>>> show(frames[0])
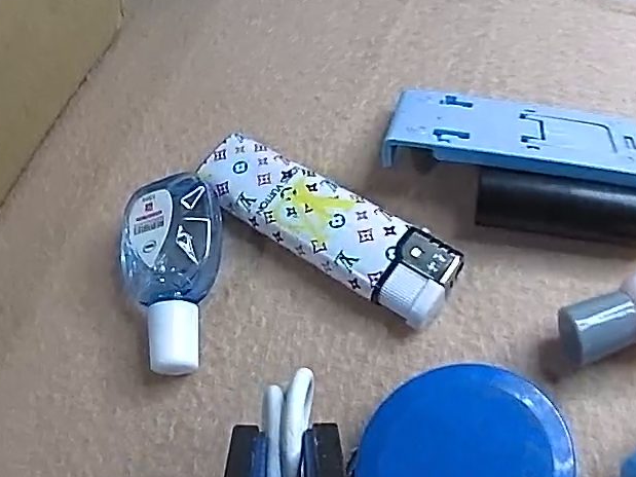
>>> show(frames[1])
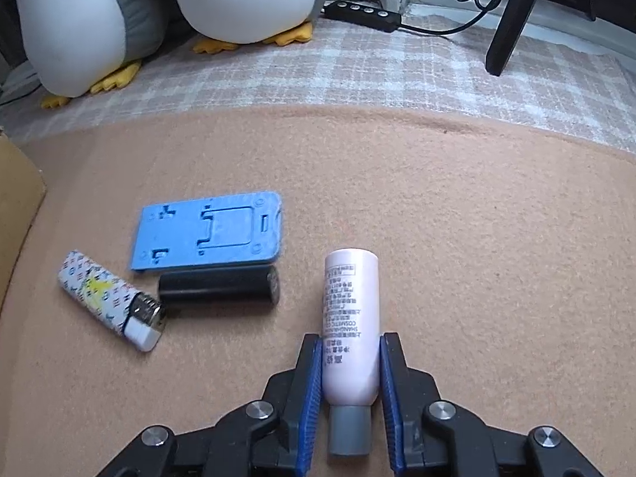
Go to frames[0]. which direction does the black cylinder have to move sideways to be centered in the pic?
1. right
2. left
2
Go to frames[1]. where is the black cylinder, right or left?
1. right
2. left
2
